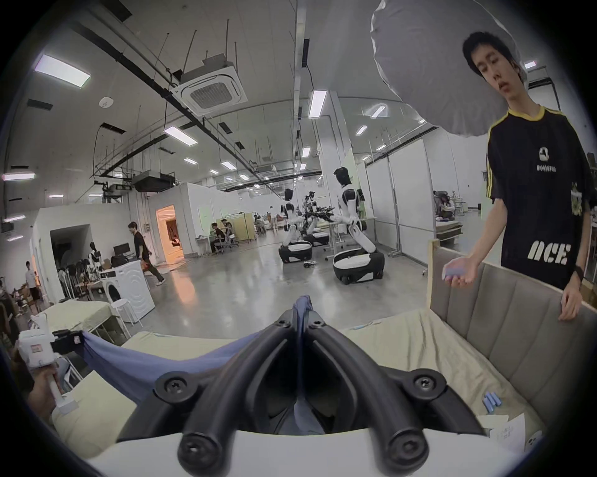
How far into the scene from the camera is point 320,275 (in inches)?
111.64

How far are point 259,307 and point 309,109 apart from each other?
4220 mm

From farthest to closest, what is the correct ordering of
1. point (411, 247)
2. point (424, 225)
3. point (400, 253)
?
point (400, 253)
point (411, 247)
point (424, 225)

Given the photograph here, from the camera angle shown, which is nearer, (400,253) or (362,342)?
(362,342)

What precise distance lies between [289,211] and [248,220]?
429.0 centimetres

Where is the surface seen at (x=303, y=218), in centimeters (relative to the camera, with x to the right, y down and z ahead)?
(10.0, -42.3, 364.5)

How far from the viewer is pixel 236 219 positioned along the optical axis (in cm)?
735.3

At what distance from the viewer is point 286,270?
3413 mm

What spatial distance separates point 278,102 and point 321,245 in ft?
17.76

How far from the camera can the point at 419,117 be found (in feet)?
18.62

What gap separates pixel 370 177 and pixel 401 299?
9.301 ft

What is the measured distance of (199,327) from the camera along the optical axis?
1738mm

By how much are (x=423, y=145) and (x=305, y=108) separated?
560.2 centimetres

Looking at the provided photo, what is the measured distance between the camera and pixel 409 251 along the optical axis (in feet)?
8.48

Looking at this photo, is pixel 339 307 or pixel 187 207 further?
pixel 187 207

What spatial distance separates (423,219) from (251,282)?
300.2cm

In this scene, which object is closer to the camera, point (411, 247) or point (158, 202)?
point (411, 247)

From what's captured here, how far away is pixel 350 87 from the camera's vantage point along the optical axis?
14.833 feet

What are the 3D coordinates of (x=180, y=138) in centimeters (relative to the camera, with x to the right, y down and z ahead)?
(-284.6, -241.3, 320.2)

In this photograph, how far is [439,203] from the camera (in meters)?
3.83

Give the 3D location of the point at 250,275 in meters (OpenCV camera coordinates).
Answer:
(-0.987, 0.750, 3.479)

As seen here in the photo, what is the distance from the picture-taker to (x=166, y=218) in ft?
20.89

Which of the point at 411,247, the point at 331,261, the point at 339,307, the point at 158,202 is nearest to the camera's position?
the point at 339,307
